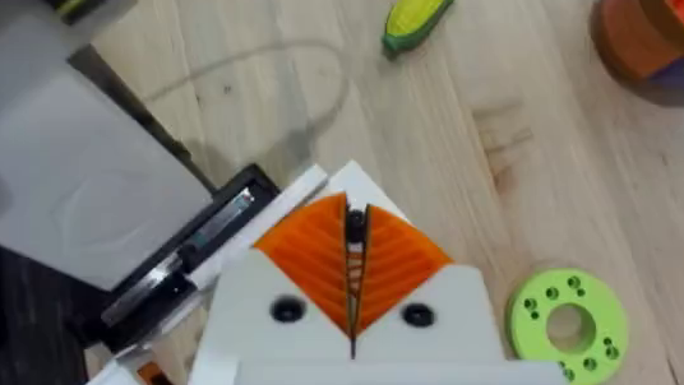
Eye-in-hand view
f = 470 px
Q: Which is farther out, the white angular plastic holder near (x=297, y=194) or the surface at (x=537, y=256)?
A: surface at (x=537, y=256)
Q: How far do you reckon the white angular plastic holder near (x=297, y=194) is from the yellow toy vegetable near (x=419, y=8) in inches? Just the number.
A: 9.9
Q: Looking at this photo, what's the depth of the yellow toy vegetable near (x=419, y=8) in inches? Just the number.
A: 15.2
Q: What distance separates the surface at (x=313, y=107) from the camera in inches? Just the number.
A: 15.9
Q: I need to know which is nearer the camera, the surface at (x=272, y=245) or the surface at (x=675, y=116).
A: surface at (x=272, y=245)
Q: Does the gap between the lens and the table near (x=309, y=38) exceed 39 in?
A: No.
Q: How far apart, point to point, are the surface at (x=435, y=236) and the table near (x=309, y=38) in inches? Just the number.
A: 8.1
